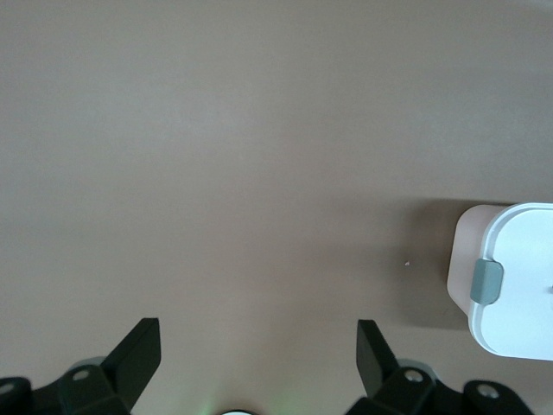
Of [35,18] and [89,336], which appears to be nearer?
[35,18]

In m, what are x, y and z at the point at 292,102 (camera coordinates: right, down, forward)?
(0.023, -0.192, 0.592)

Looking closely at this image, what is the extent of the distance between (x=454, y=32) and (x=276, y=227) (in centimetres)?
46.0

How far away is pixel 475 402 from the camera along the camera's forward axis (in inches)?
3.58

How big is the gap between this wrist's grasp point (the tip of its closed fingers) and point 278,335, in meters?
0.535

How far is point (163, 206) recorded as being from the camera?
626 mm

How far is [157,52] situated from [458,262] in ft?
2.099

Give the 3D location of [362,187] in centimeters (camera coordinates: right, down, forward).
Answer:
(15.3, -4.4, 61.5)

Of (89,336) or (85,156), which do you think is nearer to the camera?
(85,156)

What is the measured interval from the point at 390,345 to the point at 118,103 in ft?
2.266

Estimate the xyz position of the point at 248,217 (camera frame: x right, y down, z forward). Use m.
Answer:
(-0.057, 0.012, 0.627)

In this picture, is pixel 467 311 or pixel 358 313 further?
pixel 358 313

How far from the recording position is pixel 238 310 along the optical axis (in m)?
0.658

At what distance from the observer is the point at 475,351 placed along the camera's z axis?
2.181 ft

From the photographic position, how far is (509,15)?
563 millimetres

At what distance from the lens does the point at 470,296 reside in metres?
0.492

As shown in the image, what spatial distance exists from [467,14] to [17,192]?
2.852 ft

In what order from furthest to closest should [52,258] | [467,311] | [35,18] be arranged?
[52,258], [35,18], [467,311]

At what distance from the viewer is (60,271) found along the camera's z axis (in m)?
0.650

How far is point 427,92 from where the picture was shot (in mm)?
586

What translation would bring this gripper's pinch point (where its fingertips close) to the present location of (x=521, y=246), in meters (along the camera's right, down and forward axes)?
(0.354, -0.012, 0.307)

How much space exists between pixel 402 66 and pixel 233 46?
11.60 inches

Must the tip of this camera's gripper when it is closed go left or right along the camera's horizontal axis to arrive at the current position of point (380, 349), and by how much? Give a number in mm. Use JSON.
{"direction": "right", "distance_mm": 47}

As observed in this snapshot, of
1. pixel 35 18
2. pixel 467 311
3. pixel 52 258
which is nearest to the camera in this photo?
pixel 467 311

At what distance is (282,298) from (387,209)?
0.262 meters

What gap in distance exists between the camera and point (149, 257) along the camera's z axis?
64.2 centimetres

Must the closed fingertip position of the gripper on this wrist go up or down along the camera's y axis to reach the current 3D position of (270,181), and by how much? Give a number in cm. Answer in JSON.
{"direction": "up", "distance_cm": 11.6}
